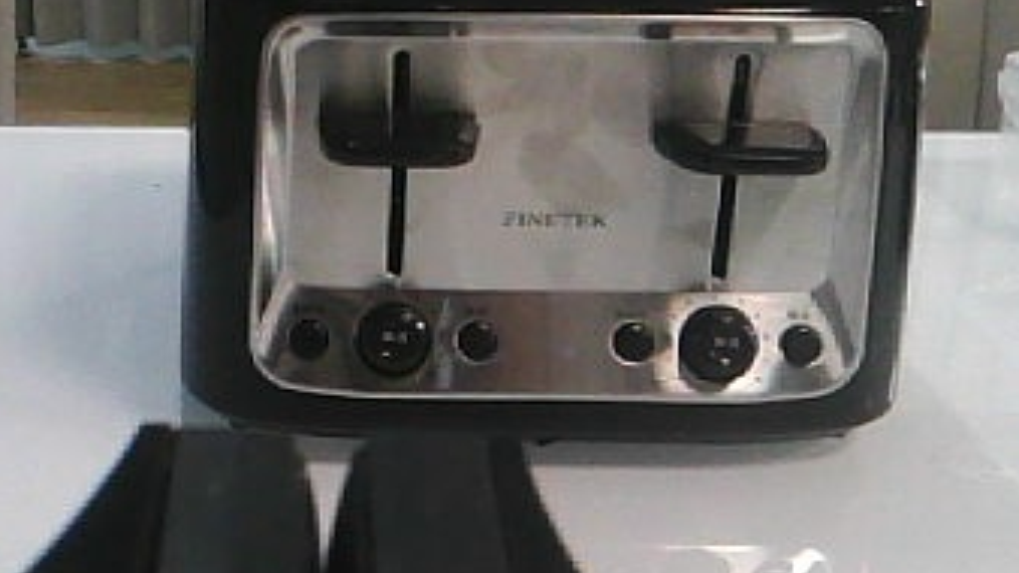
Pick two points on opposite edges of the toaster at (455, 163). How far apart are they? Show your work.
Real size ≈ 25.0 cm
Opposite edges: (194, 157), (911, 175)
Size in the image = √((911 − 194)² + (175 − 157)²) = 717 px
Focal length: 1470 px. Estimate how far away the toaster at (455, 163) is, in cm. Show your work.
Depth = focal length × real size / size in the image = 1470 × 25.0 / 717 = 51.3 cm
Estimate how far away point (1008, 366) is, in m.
0.62
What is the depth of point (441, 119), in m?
0.50
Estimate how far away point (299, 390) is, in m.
0.53
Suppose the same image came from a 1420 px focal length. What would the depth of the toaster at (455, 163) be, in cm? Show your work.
Depth = focal length × real size / size in the image = 1420 × 25.0 / 717 = 49.5 cm
